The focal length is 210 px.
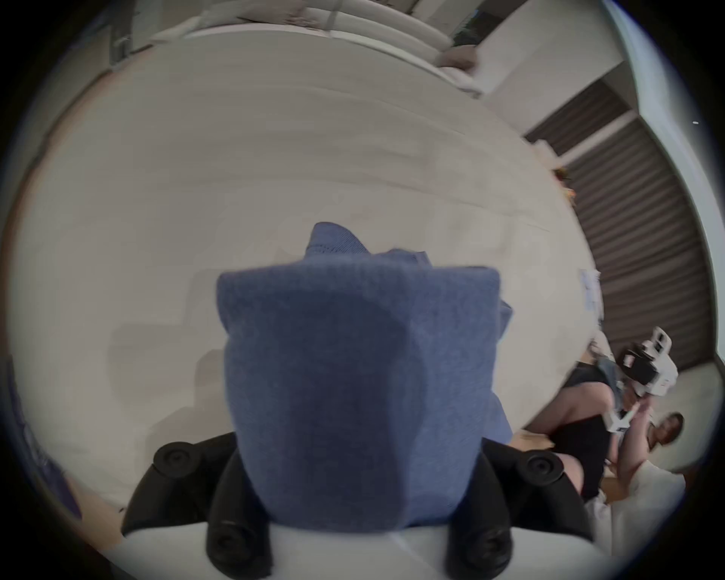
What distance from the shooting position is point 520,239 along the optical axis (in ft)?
1.06

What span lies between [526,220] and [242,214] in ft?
1.69

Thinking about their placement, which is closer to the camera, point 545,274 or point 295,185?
point 295,185

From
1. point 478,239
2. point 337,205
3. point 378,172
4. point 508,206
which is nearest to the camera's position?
point 337,205

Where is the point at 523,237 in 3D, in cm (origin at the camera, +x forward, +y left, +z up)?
(33.2, -31.1, 10.4)

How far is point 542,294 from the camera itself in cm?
31.7

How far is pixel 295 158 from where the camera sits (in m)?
0.19

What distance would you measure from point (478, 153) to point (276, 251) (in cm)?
47.4

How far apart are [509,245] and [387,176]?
231mm

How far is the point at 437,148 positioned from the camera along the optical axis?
11.54 inches

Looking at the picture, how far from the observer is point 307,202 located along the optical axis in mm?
180

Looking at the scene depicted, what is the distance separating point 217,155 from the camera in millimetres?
156

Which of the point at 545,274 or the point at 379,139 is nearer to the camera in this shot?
the point at 379,139

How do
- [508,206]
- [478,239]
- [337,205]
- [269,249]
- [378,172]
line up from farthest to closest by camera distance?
[508,206]
[478,239]
[378,172]
[337,205]
[269,249]

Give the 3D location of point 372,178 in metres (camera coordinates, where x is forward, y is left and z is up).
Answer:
(0.215, -0.011, 0.123)

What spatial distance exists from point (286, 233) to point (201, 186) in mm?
100

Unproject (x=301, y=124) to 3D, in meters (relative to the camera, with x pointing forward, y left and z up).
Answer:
(0.202, 0.075, 0.203)

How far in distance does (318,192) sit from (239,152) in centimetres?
9.9

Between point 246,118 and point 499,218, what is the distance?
1.324 ft

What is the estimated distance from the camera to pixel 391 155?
24.0cm

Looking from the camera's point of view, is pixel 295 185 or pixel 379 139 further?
pixel 379 139

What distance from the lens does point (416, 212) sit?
0.741ft

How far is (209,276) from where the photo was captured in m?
0.14
